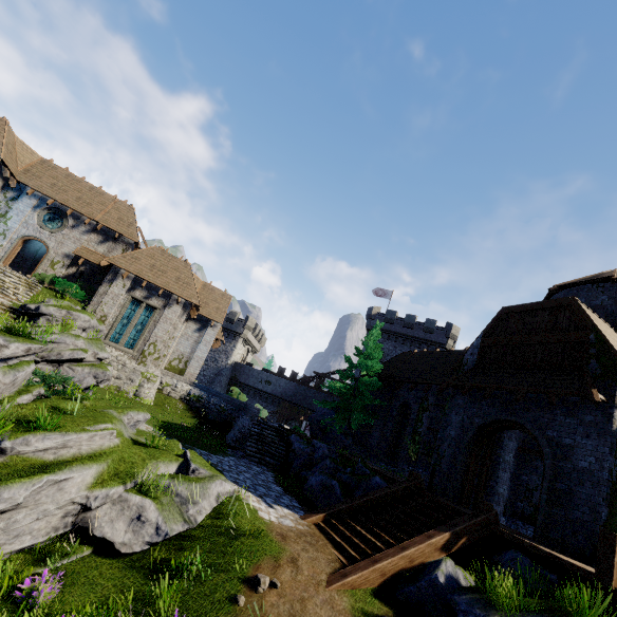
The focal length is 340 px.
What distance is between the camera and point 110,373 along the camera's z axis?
17.7m

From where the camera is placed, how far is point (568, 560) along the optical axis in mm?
8332

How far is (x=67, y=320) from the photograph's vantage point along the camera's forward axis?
18.2 meters

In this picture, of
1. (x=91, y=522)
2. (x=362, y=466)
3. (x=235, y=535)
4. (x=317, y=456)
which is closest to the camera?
(x=91, y=522)

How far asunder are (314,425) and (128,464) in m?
17.0

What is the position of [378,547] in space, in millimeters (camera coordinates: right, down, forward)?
(1898, 6519, 8966)

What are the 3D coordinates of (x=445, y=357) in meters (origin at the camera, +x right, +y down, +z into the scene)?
(9.44, 3.48, 23.35)

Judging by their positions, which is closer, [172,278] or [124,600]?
[124,600]

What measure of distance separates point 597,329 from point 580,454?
451cm

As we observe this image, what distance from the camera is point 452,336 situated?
41843 millimetres

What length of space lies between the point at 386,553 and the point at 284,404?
117ft

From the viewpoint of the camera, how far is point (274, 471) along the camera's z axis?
1685 centimetres

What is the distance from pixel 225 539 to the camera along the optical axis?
27.0 ft

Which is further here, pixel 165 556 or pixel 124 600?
pixel 165 556

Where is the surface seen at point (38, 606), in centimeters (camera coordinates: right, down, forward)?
(-471, 522, 568)

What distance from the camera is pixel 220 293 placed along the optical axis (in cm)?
3137

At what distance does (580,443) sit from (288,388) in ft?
127

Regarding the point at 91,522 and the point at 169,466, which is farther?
the point at 169,466

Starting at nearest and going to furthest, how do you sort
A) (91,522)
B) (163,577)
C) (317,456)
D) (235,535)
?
(163,577) < (91,522) < (235,535) < (317,456)

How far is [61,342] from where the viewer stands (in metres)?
16.2

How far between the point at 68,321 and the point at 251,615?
17.8 m

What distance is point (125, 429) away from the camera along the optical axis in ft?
34.0

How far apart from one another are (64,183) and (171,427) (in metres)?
21.9
